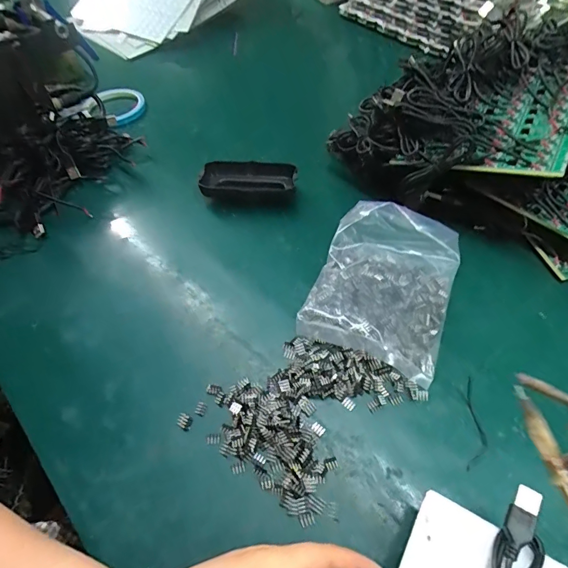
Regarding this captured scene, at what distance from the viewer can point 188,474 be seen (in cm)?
29.4

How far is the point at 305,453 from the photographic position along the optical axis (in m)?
0.29

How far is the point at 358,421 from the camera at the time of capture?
311mm

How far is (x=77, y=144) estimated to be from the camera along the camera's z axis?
1.584 ft

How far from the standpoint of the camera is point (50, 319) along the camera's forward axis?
1.232ft

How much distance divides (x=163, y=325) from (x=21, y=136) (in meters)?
0.27

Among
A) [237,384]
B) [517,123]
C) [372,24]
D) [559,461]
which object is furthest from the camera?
[372,24]

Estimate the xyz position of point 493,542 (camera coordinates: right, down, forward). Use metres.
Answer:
(0.123, 0.151, 0.232)

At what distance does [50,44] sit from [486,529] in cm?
64.5

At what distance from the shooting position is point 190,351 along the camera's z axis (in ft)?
1.17

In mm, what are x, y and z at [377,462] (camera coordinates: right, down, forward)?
(69, 131, 293)

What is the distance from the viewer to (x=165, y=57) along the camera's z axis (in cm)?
69.7

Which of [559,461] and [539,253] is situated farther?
[539,253]

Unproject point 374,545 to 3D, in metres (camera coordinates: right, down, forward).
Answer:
(0.059, 0.172, 0.261)

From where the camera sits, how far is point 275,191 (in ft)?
1.51

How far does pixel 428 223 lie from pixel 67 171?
16.51 inches

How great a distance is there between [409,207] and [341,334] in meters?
0.16

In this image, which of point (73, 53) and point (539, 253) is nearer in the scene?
point (539, 253)

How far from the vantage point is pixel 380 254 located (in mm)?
398

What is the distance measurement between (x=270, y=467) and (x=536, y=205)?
0.35 meters

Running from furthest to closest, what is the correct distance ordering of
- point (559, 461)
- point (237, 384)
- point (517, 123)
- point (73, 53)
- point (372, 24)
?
point (372, 24), point (73, 53), point (517, 123), point (237, 384), point (559, 461)

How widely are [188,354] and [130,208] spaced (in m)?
0.23

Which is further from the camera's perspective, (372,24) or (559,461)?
(372,24)
